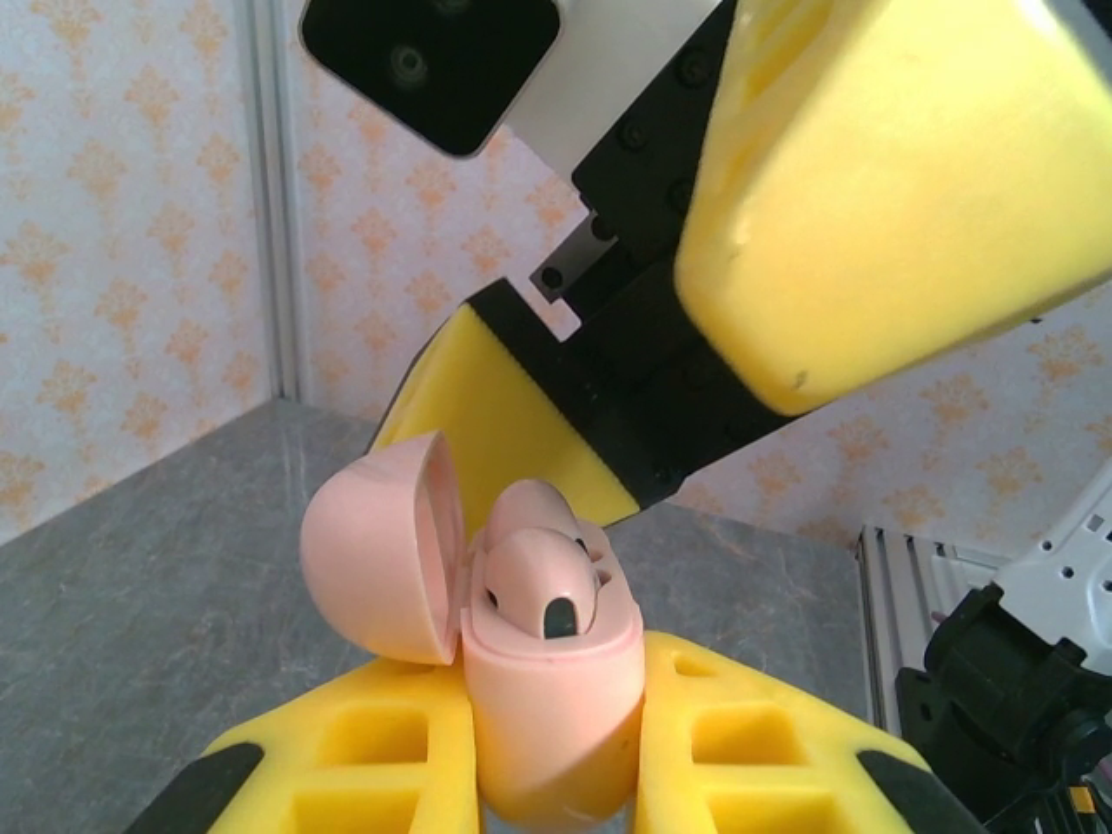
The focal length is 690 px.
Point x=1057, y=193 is 39.1cm above the work surface.
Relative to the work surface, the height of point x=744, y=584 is 0.0cm.
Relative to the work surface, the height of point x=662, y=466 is 31.8cm.
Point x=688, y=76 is 39.8cm above the work surface.
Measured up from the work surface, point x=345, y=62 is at 39.4cm.
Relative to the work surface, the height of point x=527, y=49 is 40.0cm.
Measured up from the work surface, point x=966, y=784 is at 3.7cm.
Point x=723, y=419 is 33.3cm above the work surface.
